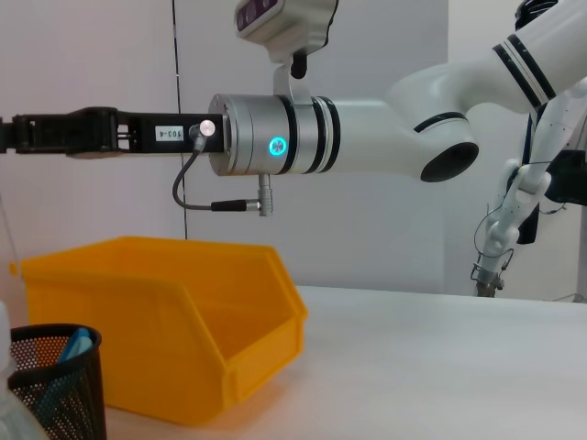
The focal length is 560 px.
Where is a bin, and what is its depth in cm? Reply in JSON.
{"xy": [183, 321], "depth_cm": 41.8}
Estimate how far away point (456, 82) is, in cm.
44.4
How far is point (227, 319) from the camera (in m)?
0.543
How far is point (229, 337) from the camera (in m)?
0.544
